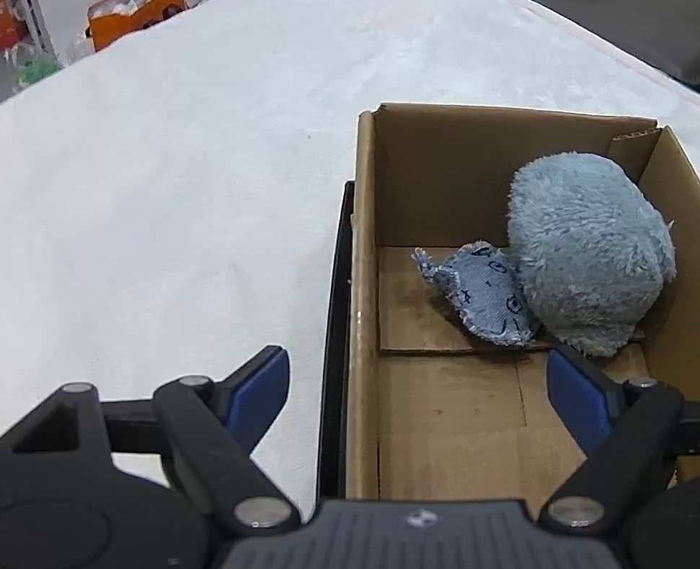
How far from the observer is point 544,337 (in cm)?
25.6

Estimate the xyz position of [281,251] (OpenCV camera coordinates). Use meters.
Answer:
(-0.042, -0.020, 0.328)

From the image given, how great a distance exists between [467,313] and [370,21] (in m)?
0.380

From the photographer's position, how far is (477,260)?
0.878 ft

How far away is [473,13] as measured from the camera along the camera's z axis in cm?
49.4

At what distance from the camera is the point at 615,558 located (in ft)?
0.165

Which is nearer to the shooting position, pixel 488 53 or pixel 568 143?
pixel 568 143

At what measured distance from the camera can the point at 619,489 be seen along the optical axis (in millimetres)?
63

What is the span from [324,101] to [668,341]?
1.046 feet

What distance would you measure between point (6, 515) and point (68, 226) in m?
0.352

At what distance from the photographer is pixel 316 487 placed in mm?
229

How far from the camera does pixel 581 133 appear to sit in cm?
23.4

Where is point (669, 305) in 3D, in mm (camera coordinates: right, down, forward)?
(150, 13, 223)

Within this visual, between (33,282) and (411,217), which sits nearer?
(411,217)

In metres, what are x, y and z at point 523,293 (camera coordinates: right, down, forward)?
(0.085, 0.005, 0.255)

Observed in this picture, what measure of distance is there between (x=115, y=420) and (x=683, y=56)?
64.7 centimetres

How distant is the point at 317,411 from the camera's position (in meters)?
0.262

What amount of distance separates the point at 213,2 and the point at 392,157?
0.458 meters

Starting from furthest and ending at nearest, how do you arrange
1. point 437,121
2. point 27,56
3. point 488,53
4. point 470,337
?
1. point 27,56
2. point 488,53
3. point 470,337
4. point 437,121

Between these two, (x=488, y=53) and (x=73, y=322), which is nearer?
(x=73, y=322)

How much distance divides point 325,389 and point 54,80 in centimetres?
48.1

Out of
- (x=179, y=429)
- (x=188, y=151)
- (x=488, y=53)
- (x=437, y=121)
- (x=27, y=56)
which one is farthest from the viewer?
(x=27, y=56)

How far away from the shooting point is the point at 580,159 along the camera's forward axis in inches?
8.61
